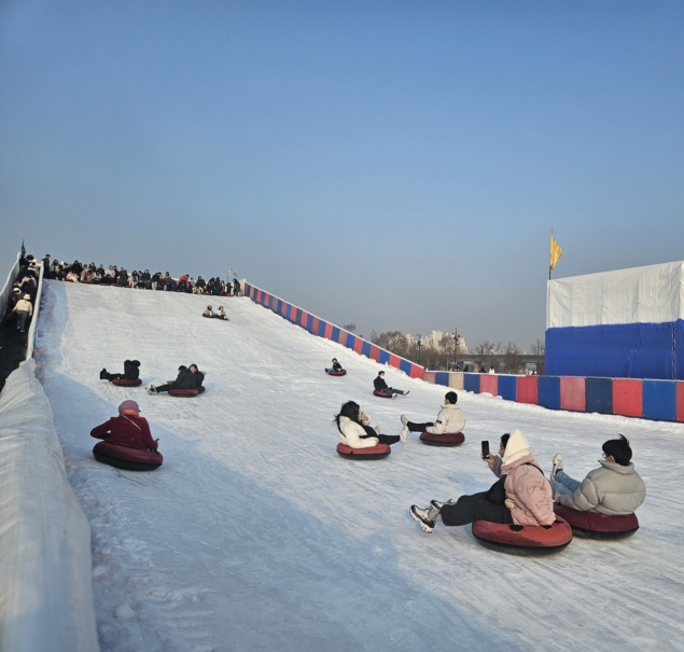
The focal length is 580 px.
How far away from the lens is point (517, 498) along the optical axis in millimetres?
4540

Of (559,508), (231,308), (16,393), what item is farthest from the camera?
(231,308)

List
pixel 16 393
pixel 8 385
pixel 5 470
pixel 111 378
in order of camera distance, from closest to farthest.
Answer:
pixel 5 470, pixel 16 393, pixel 8 385, pixel 111 378

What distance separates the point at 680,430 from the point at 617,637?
973cm

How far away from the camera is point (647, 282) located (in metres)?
15.2

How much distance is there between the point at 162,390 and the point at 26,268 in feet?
53.9

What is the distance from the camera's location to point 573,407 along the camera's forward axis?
14.3m

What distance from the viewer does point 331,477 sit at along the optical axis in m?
7.02

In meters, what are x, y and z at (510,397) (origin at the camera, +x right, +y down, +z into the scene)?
(4.70, 1.99, 16.23)

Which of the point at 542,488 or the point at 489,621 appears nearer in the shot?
the point at 489,621

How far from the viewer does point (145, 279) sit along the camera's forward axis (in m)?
30.8

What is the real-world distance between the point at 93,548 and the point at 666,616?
385 cm

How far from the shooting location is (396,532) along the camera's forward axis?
5.09 meters

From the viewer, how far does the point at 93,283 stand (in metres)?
26.7

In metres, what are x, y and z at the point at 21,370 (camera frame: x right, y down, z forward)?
(-5.52, 0.76, 9.99)

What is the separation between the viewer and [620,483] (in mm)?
4910

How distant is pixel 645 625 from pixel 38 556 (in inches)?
137

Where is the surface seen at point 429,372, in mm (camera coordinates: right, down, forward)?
(2921, 1554, 19433)

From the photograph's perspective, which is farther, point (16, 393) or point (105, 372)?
point (105, 372)

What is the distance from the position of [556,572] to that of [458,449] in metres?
4.99

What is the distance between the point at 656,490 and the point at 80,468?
6802mm

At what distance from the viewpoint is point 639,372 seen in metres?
15.1

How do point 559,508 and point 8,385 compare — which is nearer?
point 559,508
